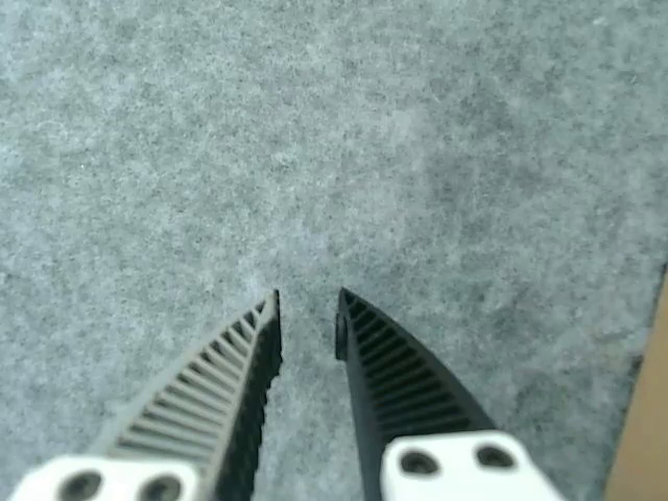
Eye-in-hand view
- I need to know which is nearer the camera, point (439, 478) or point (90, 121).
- Point (439, 478)
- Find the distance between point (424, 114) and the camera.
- 16.6 cm
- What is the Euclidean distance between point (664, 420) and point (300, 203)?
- 12.8 cm
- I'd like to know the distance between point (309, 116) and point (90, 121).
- 7.4 cm
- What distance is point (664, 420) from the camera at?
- 13.7 cm
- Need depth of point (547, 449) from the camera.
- 14.6 cm
